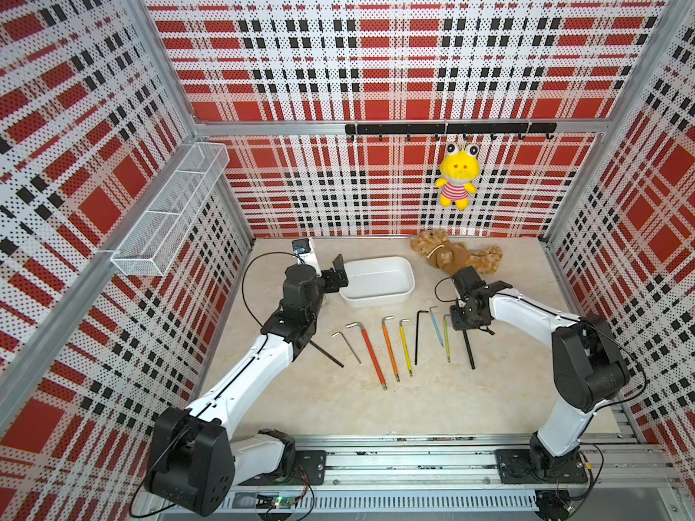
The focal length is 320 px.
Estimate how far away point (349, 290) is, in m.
1.085
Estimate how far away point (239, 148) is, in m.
0.987
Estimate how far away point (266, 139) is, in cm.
95.7
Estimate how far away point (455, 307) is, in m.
0.870
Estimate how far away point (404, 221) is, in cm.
125.6
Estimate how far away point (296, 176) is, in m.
1.074
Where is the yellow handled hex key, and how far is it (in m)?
(405, 343), 0.959 m
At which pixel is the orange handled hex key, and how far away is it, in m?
(390, 348), 0.944 m
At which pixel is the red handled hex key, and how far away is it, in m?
(367, 341), 0.959 m
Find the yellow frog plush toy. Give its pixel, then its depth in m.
(459, 166), 0.930 m
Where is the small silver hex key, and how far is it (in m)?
(338, 332), 0.977 m
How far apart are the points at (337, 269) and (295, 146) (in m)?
0.481
